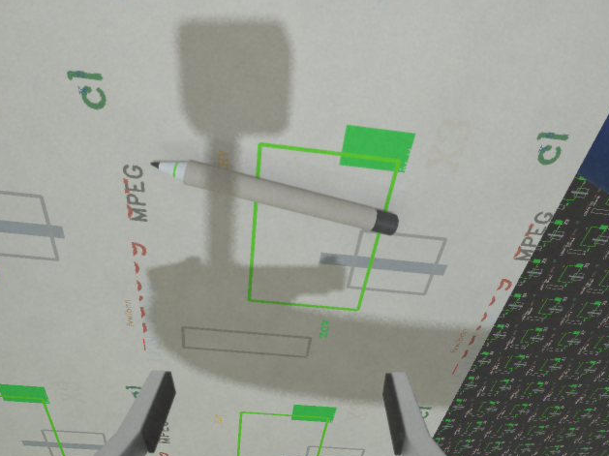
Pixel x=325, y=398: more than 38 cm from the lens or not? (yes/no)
No.
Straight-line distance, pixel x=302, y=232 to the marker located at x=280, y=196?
It's about 3.4 cm.
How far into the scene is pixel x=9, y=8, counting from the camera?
Somewhere near 15.9 cm.
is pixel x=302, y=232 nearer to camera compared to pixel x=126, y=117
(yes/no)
No.
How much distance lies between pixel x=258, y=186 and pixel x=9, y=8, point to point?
approx 12.8 cm
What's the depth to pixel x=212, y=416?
Maybe 31.2 cm.
